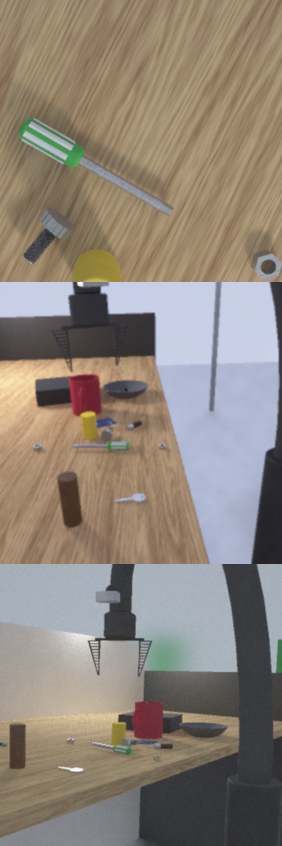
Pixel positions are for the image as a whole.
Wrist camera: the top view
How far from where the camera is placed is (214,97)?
36.2 cm

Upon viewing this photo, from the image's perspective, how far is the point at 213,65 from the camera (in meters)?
0.36

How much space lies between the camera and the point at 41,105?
13.79 inches

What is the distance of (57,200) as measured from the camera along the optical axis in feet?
1.17

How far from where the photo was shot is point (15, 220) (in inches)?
13.96

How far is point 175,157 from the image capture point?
363mm

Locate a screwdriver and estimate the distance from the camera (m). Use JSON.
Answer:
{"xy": [76, 156], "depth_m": 0.337}

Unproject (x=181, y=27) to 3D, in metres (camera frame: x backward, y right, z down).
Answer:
(-0.356, 0.031, -0.088)

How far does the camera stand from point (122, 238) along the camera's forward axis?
1.192ft

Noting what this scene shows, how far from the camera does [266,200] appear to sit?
37.1 centimetres

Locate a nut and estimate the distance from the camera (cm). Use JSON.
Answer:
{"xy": [272, 269], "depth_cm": 37.1}

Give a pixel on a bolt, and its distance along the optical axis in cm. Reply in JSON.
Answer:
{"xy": [53, 229], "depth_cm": 32.9}
